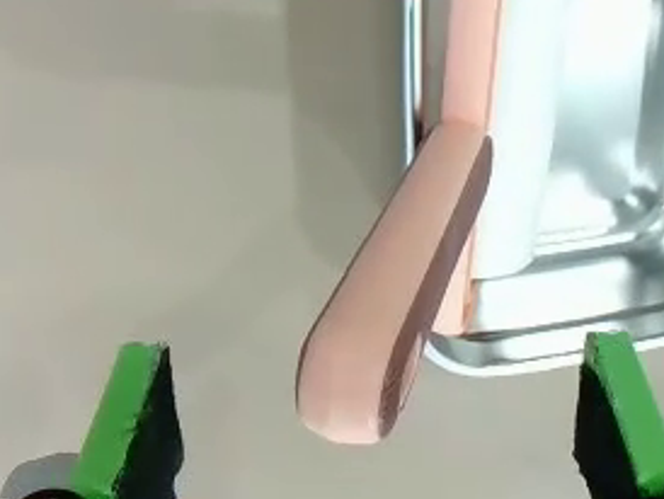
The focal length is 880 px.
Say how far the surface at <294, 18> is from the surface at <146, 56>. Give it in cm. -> 4.9cm
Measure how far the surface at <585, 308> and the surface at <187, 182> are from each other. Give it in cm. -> 14.7cm
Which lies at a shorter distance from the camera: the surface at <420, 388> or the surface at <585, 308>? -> The surface at <585, 308>
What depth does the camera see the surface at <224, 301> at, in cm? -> 32.7cm
